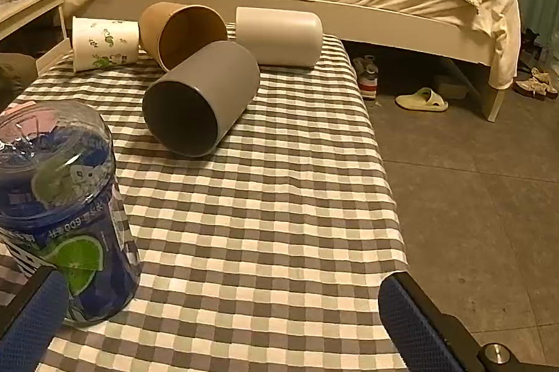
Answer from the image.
Question: Reading the image line by line, starting at the top like a page of text, which of the brown cup at (176, 34) or the grey cup at (193, 113) comes earlier?
Answer: the brown cup

Question: To drag the grey cup at (193, 113) toward the middle of the image, which side of it do you hold, left or right?
Answer: right

